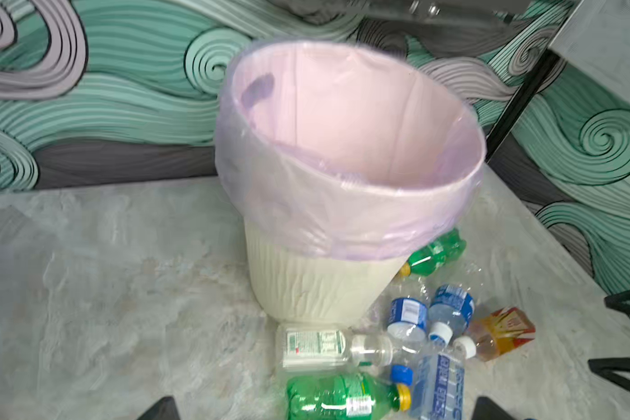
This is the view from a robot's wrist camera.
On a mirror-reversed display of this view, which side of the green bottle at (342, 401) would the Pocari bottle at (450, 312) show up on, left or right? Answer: Left
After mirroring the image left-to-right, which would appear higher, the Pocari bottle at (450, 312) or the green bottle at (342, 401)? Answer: The Pocari bottle
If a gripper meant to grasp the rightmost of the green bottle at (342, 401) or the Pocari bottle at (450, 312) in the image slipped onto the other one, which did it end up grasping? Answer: The green bottle
